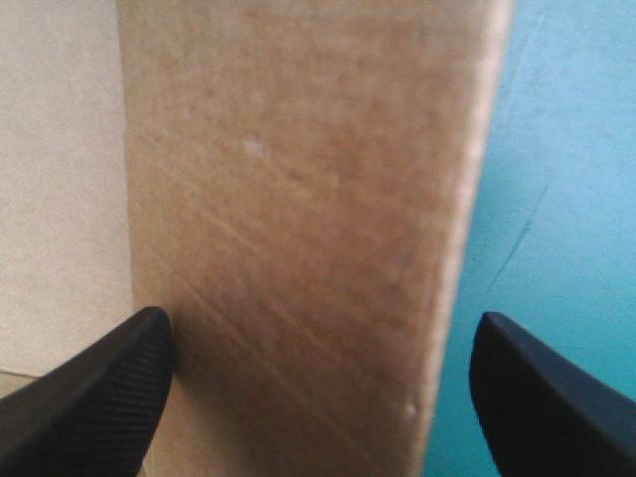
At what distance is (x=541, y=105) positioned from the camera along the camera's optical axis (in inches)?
5.99

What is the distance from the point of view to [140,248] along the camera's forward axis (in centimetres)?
15.3

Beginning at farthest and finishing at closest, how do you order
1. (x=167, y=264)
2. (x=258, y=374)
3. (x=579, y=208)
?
(x=579, y=208) → (x=167, y=264) → (x=258, y=374)

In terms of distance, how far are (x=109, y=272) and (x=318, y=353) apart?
0.13 metres

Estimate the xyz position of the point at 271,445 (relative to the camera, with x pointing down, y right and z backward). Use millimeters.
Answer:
(45, -9, -97)

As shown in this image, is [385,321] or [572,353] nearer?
[385,321]

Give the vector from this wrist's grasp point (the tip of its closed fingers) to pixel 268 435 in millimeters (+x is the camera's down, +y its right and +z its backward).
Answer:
(11, -11, 26)

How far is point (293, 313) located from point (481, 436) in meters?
0.14

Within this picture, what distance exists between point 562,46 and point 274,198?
0.11 metres

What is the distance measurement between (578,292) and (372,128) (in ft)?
0.44

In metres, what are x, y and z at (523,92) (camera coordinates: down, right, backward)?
(-0.038, 0.063, -0.152)

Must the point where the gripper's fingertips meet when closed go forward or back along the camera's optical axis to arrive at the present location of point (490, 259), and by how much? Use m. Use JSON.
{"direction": "forward", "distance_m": 0.046}

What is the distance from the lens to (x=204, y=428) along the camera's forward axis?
0.12 m

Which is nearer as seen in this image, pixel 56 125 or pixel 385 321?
pixel 385 321

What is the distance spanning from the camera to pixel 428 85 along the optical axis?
62mm

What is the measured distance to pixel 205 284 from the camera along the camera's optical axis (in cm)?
11.4

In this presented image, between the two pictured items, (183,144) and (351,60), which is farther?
(183,144)

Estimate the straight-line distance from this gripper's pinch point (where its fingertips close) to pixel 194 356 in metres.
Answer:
0.03

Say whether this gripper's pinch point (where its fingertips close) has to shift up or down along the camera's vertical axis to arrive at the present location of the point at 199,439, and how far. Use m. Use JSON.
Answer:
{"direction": "down", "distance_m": 0.024}

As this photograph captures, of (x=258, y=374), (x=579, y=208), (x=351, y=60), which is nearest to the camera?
(x=351, y=60)

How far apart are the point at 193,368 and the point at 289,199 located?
0.204ft

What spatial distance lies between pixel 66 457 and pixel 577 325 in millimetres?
160

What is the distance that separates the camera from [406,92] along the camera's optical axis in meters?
0.06

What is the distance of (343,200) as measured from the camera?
0.07m

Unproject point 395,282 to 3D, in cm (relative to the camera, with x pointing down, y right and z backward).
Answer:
(1.0, 1.1, -6.9)

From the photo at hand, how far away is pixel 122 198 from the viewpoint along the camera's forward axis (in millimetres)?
179

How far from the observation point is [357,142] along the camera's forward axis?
0.234 feet
